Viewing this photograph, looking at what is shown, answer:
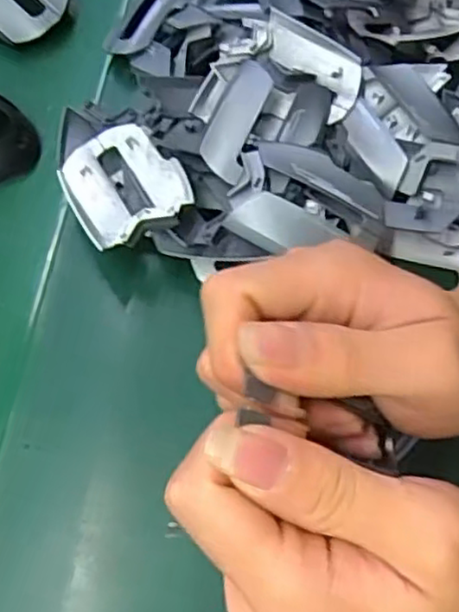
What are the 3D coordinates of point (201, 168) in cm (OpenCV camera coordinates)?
(-1.5, -7.7, 37.7)

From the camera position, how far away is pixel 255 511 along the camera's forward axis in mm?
189

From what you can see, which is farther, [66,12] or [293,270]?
[66,12]

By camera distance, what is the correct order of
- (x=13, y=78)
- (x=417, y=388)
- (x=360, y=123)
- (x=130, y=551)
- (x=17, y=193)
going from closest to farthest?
1. (x=417, y=388)
2. (x=130, y=551)
3. (x=360, y=123)
4. (x=17, y=193)
5. (x=13, y=78)

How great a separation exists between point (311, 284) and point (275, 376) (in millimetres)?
32

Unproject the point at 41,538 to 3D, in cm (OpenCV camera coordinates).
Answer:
(-8.6, 10.6, 32.5)

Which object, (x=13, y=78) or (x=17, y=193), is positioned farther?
(x=13, y=78)

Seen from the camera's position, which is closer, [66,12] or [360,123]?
[360,123]

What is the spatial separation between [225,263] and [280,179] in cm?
5.4

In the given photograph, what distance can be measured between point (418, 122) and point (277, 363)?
22.3 cm

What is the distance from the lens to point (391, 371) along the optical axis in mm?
208

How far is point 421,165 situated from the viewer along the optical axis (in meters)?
0.367

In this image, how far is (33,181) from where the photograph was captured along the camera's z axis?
1.367 feet

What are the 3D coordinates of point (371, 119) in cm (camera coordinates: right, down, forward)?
(7.9, -10.4, 37.2)

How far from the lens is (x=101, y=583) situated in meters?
0.317

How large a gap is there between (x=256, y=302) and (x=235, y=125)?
0.181 meters

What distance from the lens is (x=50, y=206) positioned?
405 millimetres

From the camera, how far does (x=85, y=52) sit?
45.4 centimetres

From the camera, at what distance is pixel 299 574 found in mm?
184

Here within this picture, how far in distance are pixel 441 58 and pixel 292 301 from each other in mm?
279

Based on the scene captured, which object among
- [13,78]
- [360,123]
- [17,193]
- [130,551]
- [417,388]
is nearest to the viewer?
[417,388]

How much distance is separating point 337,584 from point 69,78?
0.373 metres

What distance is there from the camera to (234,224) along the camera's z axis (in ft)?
1.149
